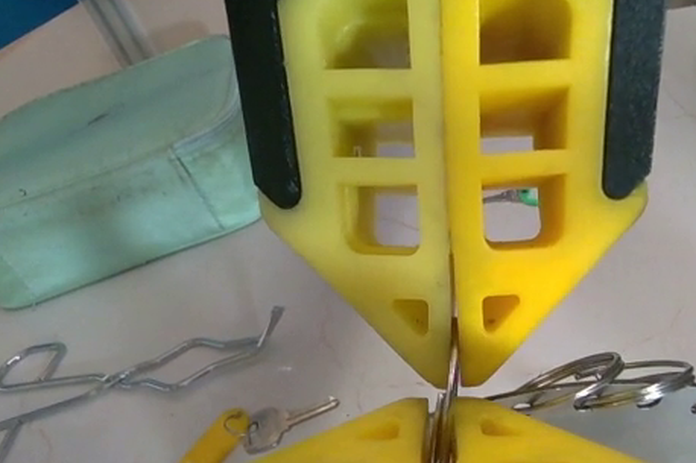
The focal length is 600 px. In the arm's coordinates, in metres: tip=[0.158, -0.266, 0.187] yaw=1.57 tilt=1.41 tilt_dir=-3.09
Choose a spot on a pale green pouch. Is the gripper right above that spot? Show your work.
Pale green pouch: pixel (96, 185)
Spot straight below the gripper: (439, 429)
Error right in the image ≈ -0.283 m
Error up in the image ≈ 0.307 m
Image right, in the arm's axes = (cos(yaw), sin(yaw)) = (cos(1.57), sin(1.57)) = (0.001, 1.000)
Image up, in the arm's axes = (-sin(yaw), cos(yaw)) = (-1.000, 0.001)
Move = error right × image right + error up × image up = -0.283 × (0.001, 1.000) + 0.307 × (-1.000, 0.001) = (-0.307, -0.283) m
Goal = tip + move = (0.158, -0.266) + (-0.307, -0.283) = (-0.149, -0.549) m
Distance to move = √((-0.307)² + (-0.283)²) = 0.418 m
Lined up (within 0.02 m)? 0.418 ≥ 0.02, so no
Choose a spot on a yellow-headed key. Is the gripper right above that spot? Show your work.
Yellow-headed key: pixel (248, 433)
Spot straight below the gripper: (439, 429)
Error right in the image ≈ -0.153 m
Error up in the image ≈ 0.134 m
Image right, in the arm's axes = (cos(yaw), sin(yaw)) = (cos(1.57), sin(1.57)) = (0.001, 1.000)
Image up, in the arm's axes = (-sin(yaw), cos(yaw)) = (-1.000, 0.001)
Move = error right × image right + error up × image up = -0.153 × (0.001, 1.000) + 0.134 × (-1.000, 0.001) = (-0.134, -0.153) m
Goal = tip + move = (0.158, -0.266) + (-0.134, -0.153) = (0.024, -0.419) m
Distance to move = √((-0.134)² + (-0.153)²) = 0.203 m
Lined up (within 0.02 m)? 0.203 ≥ 0.02, so no
